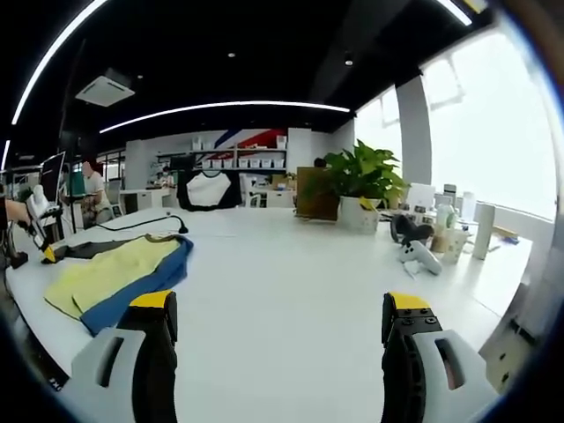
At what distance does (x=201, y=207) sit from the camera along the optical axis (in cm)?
108.3

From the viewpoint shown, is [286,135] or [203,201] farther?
[286,135]

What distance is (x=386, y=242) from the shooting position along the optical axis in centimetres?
53.5

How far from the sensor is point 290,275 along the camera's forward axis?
354 mm

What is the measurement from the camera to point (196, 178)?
123.3 centimetres

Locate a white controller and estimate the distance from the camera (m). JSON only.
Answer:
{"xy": [415, 250], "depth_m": 0.354}

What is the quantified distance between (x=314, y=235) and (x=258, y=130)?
206.71 inches

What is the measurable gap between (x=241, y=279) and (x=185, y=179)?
1.130 meters

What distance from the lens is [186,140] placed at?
5105mm

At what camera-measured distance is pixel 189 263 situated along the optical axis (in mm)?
376

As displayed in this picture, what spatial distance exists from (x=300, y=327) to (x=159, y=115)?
18.831 ft

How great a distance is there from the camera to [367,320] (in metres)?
0.209

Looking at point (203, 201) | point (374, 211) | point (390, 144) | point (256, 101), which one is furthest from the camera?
point (256, 101)

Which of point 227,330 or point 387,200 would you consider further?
point 387,200

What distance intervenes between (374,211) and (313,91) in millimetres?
3512

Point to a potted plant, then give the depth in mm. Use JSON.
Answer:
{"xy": [360, 181], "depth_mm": 632}

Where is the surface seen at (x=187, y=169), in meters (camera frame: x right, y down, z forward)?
(-1.997, -0.888, 3.594)

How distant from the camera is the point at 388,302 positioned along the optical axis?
0.305ft

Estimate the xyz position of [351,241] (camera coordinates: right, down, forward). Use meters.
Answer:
(0.231, 0.098, 0.566)
